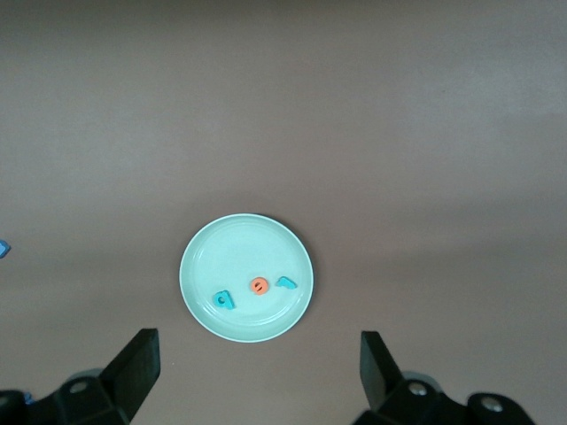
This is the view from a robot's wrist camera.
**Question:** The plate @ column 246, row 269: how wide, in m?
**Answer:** Around 0.197 m across.

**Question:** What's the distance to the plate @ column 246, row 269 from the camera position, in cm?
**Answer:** 52.2 cm from the camera.

